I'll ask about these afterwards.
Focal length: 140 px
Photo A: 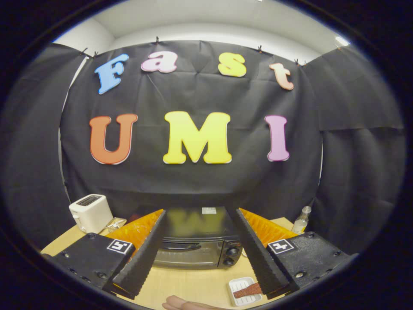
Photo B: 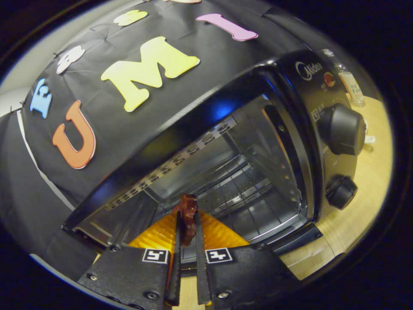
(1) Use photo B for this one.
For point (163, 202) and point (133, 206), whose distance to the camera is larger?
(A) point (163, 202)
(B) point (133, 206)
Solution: A
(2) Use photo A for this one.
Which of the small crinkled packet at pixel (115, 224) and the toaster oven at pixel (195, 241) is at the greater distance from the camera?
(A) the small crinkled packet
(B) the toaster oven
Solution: A
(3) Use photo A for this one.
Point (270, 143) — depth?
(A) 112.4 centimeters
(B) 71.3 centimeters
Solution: B
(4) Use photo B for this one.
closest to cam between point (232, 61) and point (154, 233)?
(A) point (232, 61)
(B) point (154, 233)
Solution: B
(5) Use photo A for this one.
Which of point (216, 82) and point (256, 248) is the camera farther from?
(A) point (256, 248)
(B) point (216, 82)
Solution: B
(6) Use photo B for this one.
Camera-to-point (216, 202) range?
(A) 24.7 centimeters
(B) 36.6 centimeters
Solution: A
